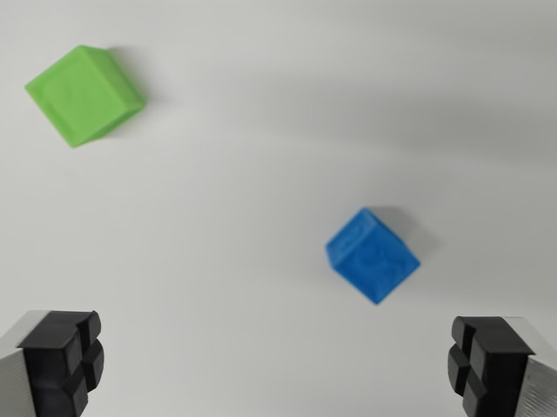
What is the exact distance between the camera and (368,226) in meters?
0.368

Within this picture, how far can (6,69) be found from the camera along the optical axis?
1.213ft

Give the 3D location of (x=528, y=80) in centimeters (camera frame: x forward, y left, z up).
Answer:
(38.1, -20.9, 11.2)

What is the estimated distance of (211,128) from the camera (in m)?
0.386

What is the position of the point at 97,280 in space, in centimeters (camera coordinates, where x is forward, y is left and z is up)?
(42.2, 17.9, -6.7)

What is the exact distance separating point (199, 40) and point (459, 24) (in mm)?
216

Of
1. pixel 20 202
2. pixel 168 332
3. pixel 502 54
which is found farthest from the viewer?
pixel 168 332

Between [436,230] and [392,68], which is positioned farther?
[436,230]

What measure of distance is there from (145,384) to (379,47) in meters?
0.395

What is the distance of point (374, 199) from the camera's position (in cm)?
40.7

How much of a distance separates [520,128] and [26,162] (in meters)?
0.437

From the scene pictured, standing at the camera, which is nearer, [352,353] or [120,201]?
[120,201]

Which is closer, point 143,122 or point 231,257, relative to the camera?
point 143,122

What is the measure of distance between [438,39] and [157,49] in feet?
0.769

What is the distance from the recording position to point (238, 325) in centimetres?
43.8

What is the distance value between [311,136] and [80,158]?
205mm

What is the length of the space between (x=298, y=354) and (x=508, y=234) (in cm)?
23.5

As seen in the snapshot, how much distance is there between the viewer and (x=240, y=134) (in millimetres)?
388

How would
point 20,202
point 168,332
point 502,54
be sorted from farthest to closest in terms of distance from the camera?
1. point 168,332
2. point 20,202
3. point 502,54

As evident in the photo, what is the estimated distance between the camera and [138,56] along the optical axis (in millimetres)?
369

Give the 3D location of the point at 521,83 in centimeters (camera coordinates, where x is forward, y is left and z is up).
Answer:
(38.2, -20.3, 10.9)

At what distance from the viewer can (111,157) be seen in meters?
0.392

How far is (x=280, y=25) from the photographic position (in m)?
0.365
